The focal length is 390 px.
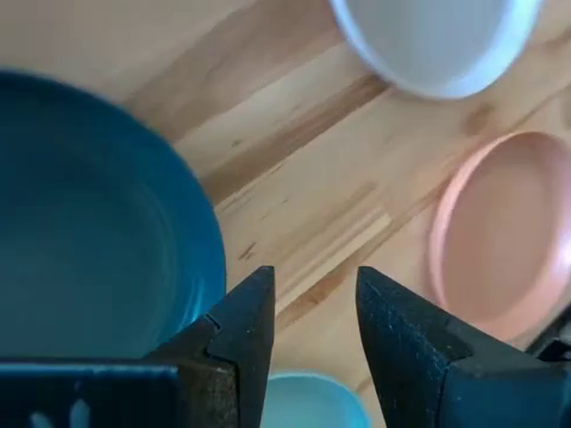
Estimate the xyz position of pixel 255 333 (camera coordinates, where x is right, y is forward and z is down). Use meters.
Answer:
(-0.005, 0.069, 0.021)

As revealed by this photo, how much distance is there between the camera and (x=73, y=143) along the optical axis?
0.197 meters

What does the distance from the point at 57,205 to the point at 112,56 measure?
8.2 cm

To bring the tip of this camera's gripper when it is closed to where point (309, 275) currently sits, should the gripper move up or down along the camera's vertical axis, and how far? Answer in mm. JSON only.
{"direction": "down", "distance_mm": 23}

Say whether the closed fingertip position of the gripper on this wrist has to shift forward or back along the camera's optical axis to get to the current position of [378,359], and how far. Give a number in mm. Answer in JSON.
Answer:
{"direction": "back", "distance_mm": 22}

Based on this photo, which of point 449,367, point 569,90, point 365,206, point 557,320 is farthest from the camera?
point 557,320

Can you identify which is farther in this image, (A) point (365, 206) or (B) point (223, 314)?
(A) point (365, 206)

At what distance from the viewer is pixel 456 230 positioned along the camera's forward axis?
12.63 inches

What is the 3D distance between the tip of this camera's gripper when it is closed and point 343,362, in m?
0.215

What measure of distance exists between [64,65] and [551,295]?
0.442 m

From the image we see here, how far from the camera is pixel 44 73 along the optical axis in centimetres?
18.7

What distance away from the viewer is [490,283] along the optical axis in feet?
1.161

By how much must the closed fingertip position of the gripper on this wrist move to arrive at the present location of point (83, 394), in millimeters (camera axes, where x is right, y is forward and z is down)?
(-29, -74, -3)

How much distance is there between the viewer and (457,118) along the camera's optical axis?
301mm

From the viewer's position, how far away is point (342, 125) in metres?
0.260

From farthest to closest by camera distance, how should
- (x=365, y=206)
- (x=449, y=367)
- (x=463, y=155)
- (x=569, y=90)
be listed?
(x=569, y=90)
(x=463, y=155)
(x=365, y=206)
(x=449, y=367)

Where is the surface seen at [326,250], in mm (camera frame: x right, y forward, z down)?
(29, 273, 26)

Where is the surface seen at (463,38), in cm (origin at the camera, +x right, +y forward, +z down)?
(13.4, 28.8, -13.2)

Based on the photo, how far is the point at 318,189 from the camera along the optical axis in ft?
0.858

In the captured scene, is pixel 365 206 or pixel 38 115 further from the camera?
pixel 365 206

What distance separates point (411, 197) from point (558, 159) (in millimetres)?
163

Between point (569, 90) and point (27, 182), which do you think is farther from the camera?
point (569, 90)

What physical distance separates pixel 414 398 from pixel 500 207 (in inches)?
12.56

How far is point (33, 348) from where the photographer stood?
8.00 inches

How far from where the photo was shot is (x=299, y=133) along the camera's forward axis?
9.78 inches

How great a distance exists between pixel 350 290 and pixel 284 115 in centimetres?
13.7

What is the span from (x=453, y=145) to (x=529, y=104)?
9.5cm
